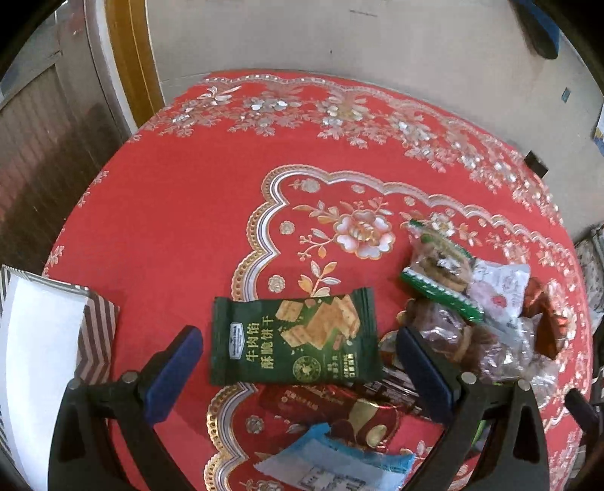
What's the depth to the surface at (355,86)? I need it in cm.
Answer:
32.7 cm or so.
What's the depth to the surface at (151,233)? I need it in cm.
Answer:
15.5 cm or so.
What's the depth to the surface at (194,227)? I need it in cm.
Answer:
16.0 cm or so.
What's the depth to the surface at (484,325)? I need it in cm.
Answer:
10.6 cm or so.
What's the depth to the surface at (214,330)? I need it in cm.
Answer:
12.5 cm or so.
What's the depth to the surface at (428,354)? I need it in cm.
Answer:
7.9 cm or so.
